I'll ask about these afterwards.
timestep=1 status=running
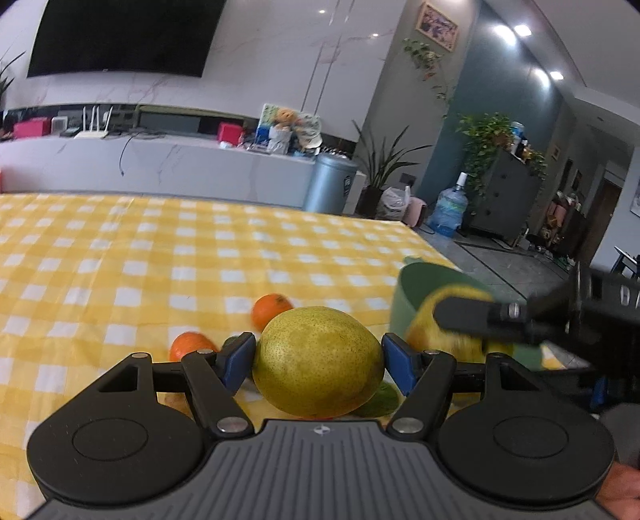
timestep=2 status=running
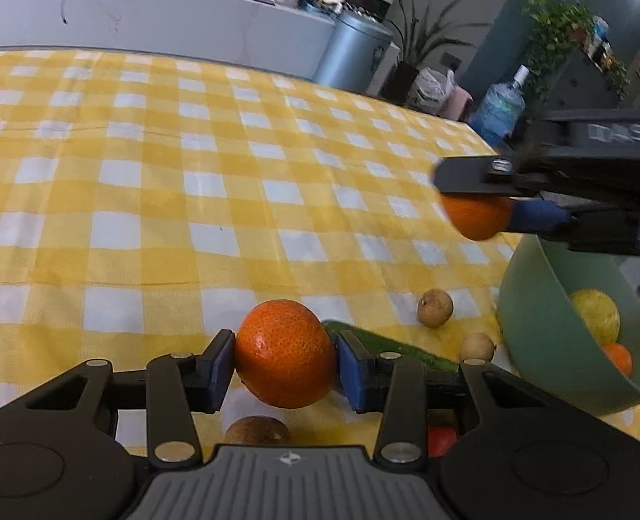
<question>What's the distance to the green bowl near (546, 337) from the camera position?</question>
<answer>0.23 m.</answer>
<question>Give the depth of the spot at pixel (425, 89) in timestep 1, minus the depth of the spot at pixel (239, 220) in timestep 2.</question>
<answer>1.75 m.</answer>
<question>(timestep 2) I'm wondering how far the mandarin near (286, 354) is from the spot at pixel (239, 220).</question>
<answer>0.15 m.</answer>
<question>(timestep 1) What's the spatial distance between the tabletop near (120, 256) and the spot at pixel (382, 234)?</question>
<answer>0.52 m.</answer>
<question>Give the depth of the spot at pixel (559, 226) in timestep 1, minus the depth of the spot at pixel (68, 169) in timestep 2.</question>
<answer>3.36 m.</answer>
